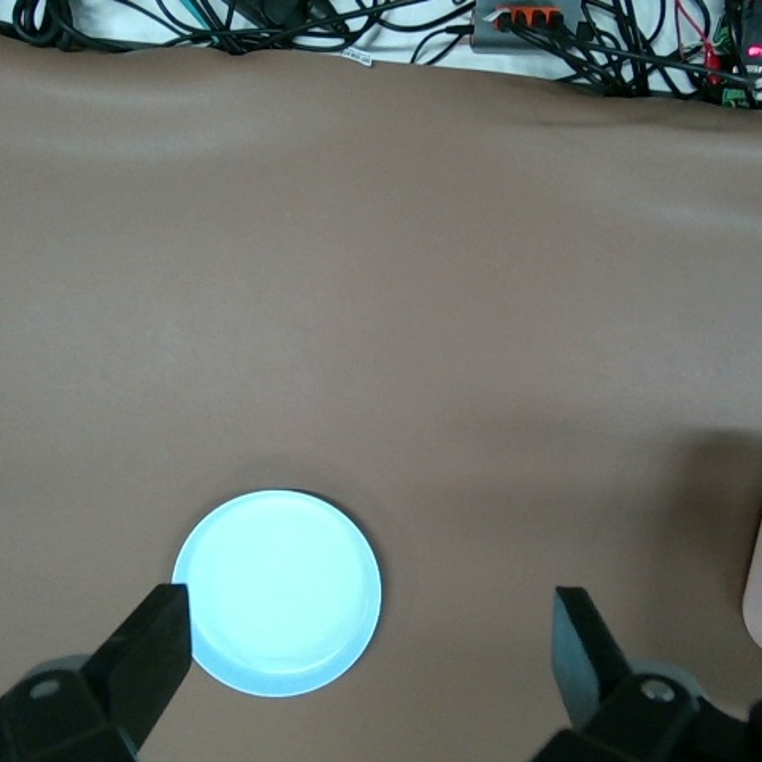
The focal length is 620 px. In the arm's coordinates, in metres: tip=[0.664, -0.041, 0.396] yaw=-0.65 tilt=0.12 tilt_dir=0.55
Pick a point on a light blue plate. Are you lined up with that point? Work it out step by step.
Light blue plate: at (280, 572)
Going straight down, the gripper lands at: (381, 467)
Offset right in the image ≈ -0.095 m
Offset up in the image ≈ -0.095 m
Image right, in the arm's axes = (cos(yaw), sin(yaw)) = (cos(-0.65), sin(-0.65)) = (0.796, -0.605)
Image up, in the arm's axes = (-sin(yaw), cos(yaw)) = (0.605, 0.796)
Move = offset right × image right + offset up × image up = -0.095 × (0.796, -0.605) + (-0.095) × (0.605, 0.796) = (-0.133, -0.018) m
Target = tip + move = (0.664, -0.041) + (-0.133, -0.018) = (0.531, -0.059) m
Length of the move = √((-0.133)² + (-0.018)²) = 0.134 m
Lined up (within 0.02 m)? 0.134 ≥ 0.02, so no
